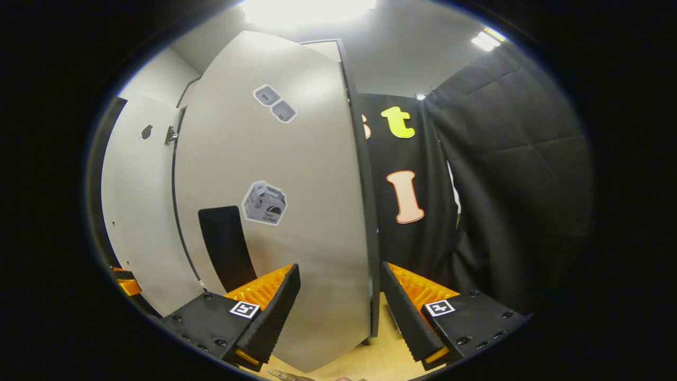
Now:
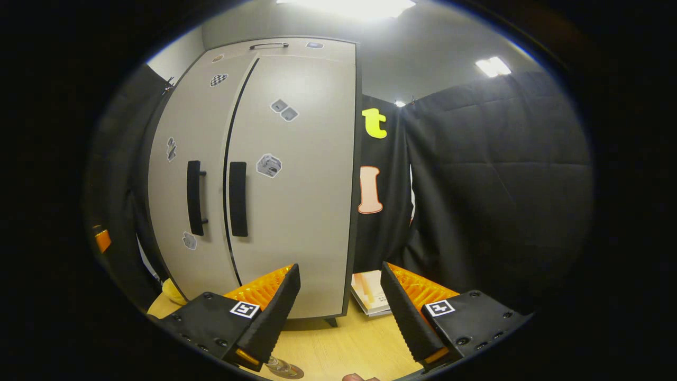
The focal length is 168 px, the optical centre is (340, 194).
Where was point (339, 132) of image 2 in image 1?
[339, 143]
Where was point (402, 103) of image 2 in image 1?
[422, 96]
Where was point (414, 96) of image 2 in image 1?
[431, 85]
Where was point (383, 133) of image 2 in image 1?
[410, 132]
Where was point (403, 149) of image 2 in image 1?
[436, 145]
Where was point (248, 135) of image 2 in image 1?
[234, 169]
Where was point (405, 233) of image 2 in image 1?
[452, 237]
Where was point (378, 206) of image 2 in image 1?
[419, 213]
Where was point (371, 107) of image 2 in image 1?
[391, 106]
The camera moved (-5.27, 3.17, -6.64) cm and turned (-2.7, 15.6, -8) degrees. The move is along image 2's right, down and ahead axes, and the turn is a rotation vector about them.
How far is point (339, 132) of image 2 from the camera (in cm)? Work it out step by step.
Same point in image 1: (339, 143)
Lens distortion: too large to triangulate
Depth by eye ≈ 30.7 cm
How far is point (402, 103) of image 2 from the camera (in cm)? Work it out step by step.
Same point in image 1: (422, 96)
Lens distortion: too large to triangulate
Depth by eye ≈ 115.8 cm
